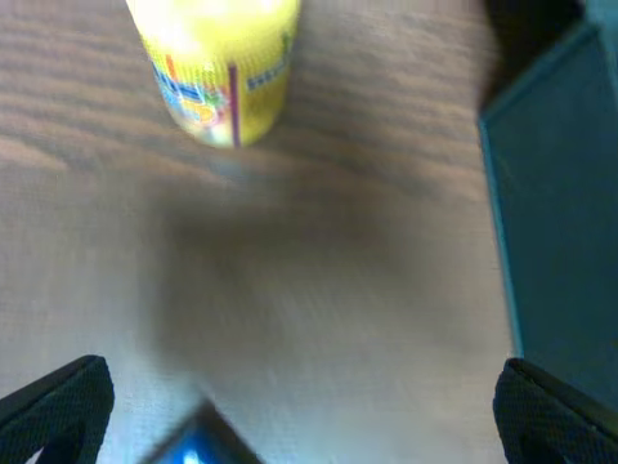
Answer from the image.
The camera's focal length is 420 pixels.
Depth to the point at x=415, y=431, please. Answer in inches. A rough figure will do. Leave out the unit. 8
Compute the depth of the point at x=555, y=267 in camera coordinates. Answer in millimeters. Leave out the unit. 176
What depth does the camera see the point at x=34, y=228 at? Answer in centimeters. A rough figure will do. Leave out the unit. 18
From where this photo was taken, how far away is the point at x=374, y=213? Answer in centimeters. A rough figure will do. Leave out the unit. 21
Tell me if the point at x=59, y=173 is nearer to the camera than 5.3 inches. no
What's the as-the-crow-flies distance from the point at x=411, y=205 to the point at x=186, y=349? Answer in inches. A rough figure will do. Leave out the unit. 5
